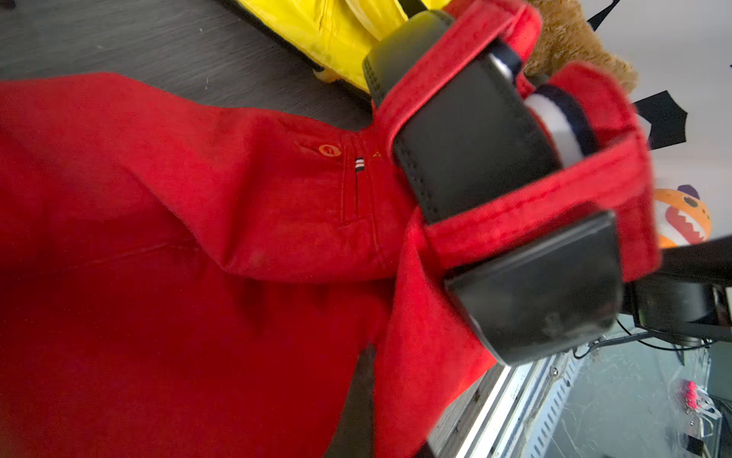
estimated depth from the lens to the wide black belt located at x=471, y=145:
2.6 in.
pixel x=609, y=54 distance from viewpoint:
13.0 in.
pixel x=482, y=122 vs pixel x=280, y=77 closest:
Pixel x=482, y=122.
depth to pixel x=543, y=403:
13.6 in.
